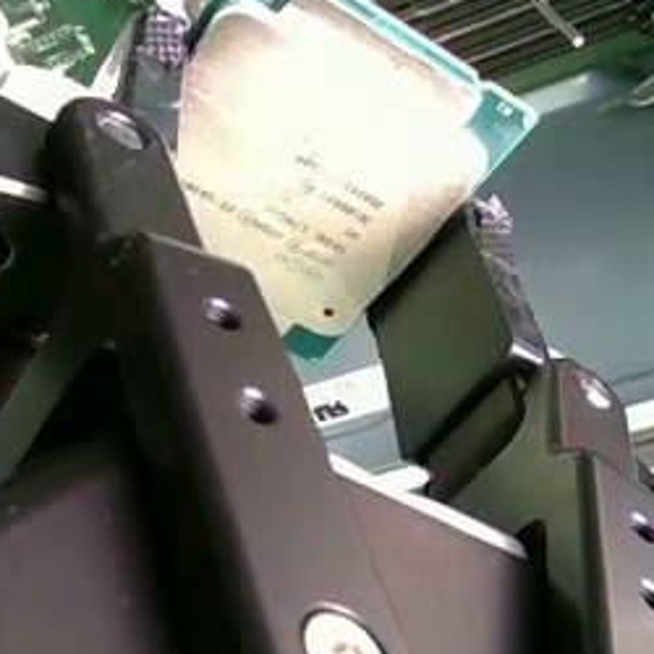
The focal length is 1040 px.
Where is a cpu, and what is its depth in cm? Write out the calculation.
Location: (320, 145)
Edge pixels: (185, 77), (429, 239)
Apparent size = √((429 − 185)² + (239 − 77)²) = 293 px
Physical size ≈ 4.3 cm
Depth = focal length × physical size ÷ apparent size = 1040 × 4.3 ÷ 293 = 15.3 cm
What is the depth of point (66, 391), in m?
0.10
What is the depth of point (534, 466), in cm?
11.4
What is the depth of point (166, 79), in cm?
14.0
